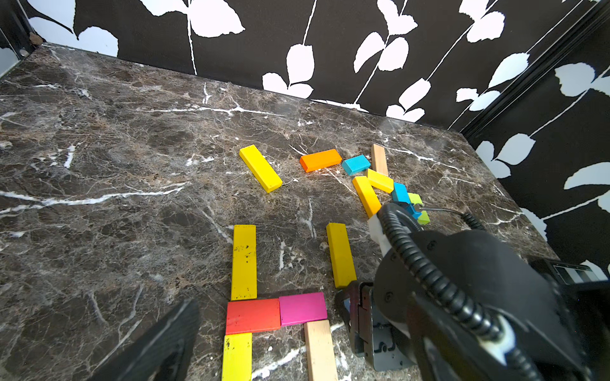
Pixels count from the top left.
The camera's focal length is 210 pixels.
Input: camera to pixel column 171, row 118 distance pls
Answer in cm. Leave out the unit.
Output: 38.7
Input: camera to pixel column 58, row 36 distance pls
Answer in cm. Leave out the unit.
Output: 41.9
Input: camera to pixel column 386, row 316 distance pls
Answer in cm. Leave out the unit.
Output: 12.6
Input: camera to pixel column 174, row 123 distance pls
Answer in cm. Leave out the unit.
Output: 38.3
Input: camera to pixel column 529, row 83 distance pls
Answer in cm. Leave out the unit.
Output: 63.5
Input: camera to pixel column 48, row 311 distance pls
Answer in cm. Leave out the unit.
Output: 20.5
